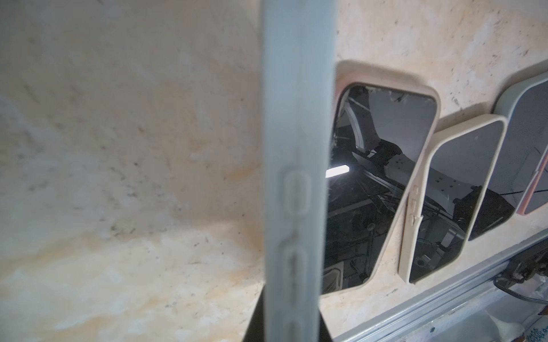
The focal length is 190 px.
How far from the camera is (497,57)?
0.123 m

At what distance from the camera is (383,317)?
0.745ft

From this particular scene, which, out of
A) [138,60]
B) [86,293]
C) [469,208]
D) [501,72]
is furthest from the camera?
[469,208]

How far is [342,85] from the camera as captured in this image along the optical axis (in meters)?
0.095

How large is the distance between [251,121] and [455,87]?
132 millimetres

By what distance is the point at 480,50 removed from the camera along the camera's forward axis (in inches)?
4.59

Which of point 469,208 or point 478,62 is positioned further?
point 469,208

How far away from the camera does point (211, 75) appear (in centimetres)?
7.9

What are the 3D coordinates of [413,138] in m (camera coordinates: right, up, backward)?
(0.085, 0.025, -0.122)

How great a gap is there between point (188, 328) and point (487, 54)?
25.9 cm

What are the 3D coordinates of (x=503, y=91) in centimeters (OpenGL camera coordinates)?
(16.1, 6.0, -13.7)

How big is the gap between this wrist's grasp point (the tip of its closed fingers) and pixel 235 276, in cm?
4.6

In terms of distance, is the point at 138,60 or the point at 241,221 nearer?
the point at 138,60

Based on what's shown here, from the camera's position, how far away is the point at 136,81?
0.072 meters

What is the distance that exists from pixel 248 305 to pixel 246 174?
0.101 metres

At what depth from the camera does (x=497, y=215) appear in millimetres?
197

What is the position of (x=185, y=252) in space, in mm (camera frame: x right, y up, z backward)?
(-53, -39, -109)

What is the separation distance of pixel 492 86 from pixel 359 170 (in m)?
0.113

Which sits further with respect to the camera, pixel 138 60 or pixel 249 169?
pixel 249 169

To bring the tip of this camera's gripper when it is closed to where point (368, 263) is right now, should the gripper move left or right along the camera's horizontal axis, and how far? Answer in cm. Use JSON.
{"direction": "right", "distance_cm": 7.5}

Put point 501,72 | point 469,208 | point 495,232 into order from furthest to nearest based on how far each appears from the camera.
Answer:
point 495,232 > point 469,208 > point 501,72

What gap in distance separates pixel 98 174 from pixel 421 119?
17.0cm

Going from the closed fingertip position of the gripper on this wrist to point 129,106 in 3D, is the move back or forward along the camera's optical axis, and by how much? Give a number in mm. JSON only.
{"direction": "back", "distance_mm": 21}

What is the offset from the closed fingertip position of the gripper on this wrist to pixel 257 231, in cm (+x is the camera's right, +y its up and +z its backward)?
(-1.4, 2.0, -2.4)

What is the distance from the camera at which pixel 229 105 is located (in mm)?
85

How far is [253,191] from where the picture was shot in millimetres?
107

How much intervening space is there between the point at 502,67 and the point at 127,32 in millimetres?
212
